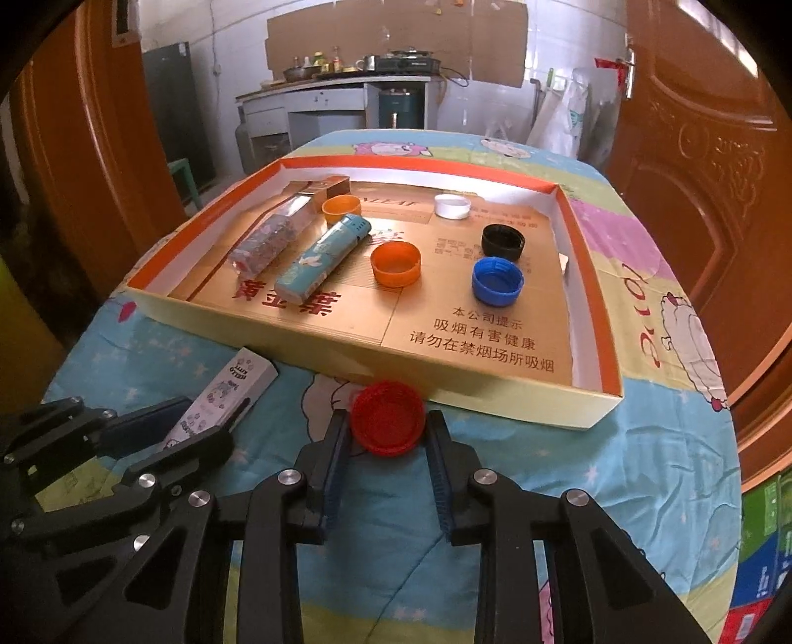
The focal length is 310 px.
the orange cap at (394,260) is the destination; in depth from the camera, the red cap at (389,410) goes farther
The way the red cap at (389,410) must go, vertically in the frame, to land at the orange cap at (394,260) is up.
